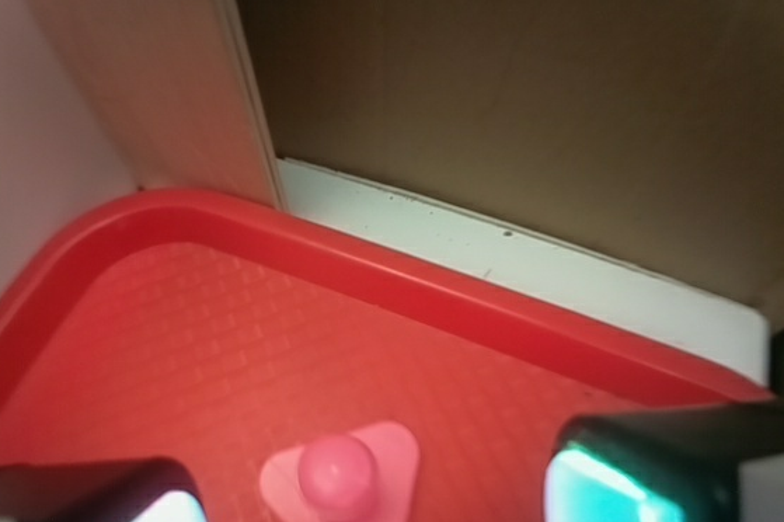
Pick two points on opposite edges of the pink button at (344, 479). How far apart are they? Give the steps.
Physical size ≈ 1.7 cm
Edge pixels: (299, 482), (376, 477)
Apparent size = √((376 − 299)² + (482 − 477)²) = 77 px
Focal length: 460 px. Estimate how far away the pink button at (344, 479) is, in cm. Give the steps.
Depth = focal length × physical size ÷ apparent size = 460 × 1.7 ÷ 77 = 10.2 cm
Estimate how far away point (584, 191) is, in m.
0.174
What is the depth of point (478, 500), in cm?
14.9
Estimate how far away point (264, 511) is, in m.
0.147
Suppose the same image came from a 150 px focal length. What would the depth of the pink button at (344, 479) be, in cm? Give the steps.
Depth = focal length × physical size ÷ apparent size = 150 × 1.7 ÷ 77 = 3.3 cm
